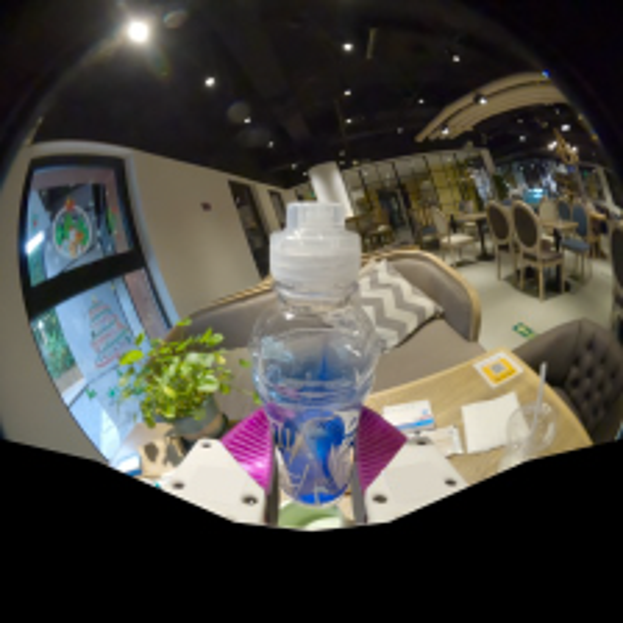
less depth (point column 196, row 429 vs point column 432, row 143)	Point column 196, row 429.
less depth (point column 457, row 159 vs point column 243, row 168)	Point column 243, row 168.
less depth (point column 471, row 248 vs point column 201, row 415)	Point column 201, row 415.
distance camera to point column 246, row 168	3.6 meters.
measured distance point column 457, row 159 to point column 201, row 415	7.3 meters.
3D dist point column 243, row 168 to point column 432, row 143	4.6 meters.
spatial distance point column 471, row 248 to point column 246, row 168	4.6 meters.
